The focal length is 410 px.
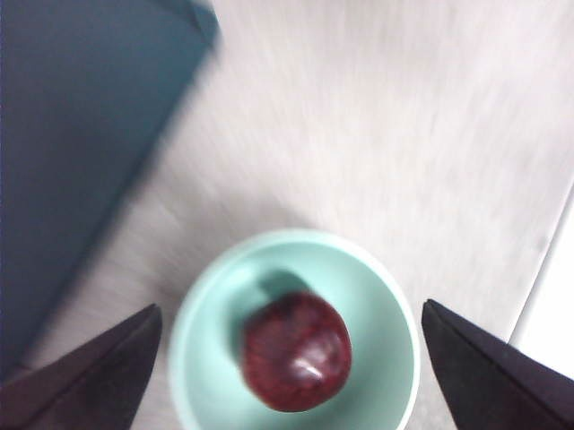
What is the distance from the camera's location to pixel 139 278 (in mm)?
248

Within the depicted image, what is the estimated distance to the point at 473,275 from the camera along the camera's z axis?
0.270 metres

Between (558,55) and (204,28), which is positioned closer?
(204,28)

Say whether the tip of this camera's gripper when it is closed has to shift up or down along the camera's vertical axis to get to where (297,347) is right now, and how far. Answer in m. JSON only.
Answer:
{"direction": "down", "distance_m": 0.034}

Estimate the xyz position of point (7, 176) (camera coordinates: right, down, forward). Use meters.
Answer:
(-0.169, -0.023, 0.242)

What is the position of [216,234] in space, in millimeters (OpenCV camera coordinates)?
(-49, 12, 256)

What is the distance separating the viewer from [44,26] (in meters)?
0.253

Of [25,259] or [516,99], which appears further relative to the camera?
[516,99]

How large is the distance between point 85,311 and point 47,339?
2.6 centimetres

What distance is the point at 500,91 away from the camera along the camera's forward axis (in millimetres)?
288

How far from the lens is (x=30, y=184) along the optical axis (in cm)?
24.3

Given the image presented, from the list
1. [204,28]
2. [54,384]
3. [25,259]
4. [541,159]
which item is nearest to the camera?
[54,384]

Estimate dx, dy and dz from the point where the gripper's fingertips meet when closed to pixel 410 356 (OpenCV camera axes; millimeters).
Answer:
(58, 42, 85)

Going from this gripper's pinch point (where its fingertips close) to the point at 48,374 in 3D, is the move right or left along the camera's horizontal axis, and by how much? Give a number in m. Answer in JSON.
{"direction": "left", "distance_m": 0.051}

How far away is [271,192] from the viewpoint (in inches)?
10.33

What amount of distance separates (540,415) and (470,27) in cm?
28.9

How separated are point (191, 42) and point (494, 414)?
0.255 metres

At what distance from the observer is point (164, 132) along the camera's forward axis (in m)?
0.256

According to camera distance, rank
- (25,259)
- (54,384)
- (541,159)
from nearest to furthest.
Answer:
1. (54,384)
2. (25,259)
3. (541,159)

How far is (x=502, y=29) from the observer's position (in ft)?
0.963

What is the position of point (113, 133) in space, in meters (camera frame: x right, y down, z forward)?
(-0.110, -0.051, 0.251)

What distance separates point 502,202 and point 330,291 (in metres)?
0.134

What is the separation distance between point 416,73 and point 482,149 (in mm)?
69

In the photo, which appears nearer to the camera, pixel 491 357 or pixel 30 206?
pixel 491 357

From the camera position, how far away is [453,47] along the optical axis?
0.288 metres

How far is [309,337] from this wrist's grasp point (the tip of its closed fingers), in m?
0.083

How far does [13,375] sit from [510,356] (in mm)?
258
